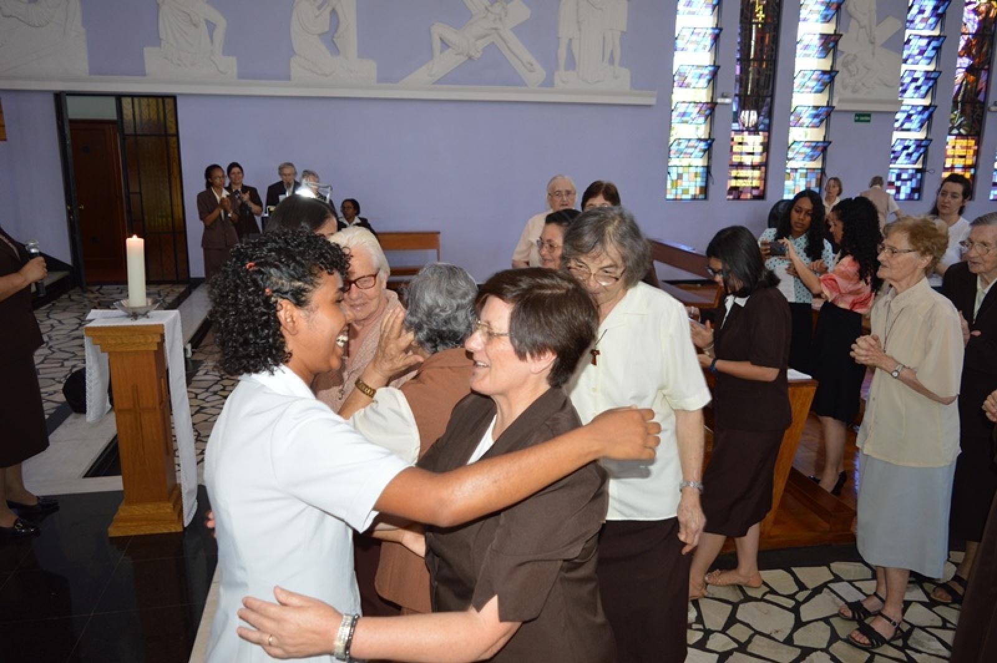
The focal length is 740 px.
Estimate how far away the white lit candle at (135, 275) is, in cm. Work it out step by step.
Edges: (134, 235), (137, 307)
True size ≈ 32.9 cm
Apparent size = √((137 - 134)² + (307 - 235)²) = 72 px
Distance = focal length × true size / apparent size = 740 × 32.9 / 72 = 338.1 cm
